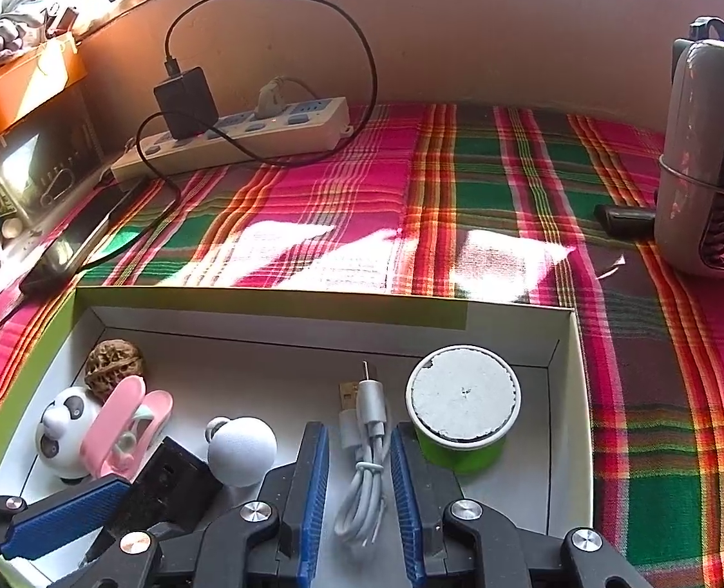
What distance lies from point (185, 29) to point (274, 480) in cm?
49.4

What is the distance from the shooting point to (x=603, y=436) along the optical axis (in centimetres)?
12.3

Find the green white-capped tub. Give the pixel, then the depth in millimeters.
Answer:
[463,413], 106 millimeters

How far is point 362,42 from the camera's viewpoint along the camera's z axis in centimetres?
32.5

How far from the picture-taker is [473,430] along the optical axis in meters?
0.102

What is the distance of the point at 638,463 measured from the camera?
4.41 inches

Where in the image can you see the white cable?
(365, 464)

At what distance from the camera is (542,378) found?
142 mm

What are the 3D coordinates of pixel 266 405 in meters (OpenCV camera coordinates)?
(-0.039, 0.045, 0.153)

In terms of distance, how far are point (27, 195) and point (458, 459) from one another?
55.9 cm

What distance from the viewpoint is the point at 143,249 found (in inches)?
10.17

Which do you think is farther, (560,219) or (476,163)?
(476,163)

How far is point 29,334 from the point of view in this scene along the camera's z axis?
0.221 metres

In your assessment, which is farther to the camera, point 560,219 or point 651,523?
point 560,219

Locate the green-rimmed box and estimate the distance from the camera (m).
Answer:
(574, 419), 0.103 m

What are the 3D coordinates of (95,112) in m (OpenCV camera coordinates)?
(-0.380, -0.276, 0.435)

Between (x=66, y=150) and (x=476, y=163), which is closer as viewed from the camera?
(x=476, y=163)

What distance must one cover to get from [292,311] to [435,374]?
0.212 ft

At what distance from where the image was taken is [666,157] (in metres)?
0.151

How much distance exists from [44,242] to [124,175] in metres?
0.117
